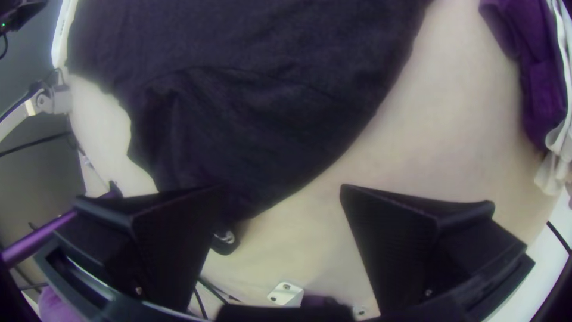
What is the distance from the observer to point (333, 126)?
5.09 inches

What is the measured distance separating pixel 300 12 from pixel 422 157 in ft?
0.422

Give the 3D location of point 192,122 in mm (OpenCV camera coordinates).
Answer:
(-78, -12, 158)

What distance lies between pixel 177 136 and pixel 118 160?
167 mm

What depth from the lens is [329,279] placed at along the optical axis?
162 millimetres

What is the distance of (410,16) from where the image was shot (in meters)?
0.098

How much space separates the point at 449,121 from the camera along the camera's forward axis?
0.107 meters

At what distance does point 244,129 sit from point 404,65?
4.70 inches

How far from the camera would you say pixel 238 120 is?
0.484 ft

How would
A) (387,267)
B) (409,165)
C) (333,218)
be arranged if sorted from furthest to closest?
(333,218), (409,165), (387,267)

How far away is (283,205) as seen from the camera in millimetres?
156

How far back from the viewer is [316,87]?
12.7 centimetres

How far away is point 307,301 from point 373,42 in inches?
9.65

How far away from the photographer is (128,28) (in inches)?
6.75

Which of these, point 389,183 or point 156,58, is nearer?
point 389,183

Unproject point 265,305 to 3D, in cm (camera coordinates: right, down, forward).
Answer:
(-2.8, 22.6, 20.4)

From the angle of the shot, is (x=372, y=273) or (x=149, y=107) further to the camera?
(x=149, y=107)

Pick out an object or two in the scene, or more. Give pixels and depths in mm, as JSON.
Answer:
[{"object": "sleeve", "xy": [208, 142], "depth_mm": 159}]
